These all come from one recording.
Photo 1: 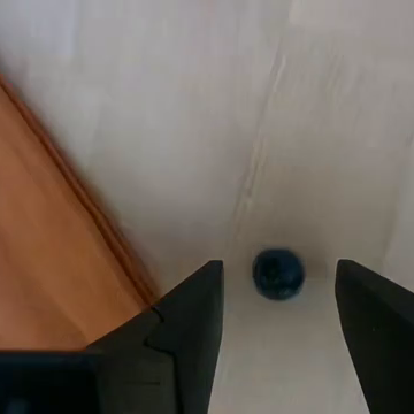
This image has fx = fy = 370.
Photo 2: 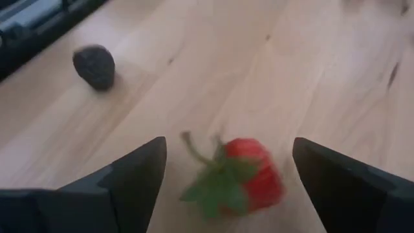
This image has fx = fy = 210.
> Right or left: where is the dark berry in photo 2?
left
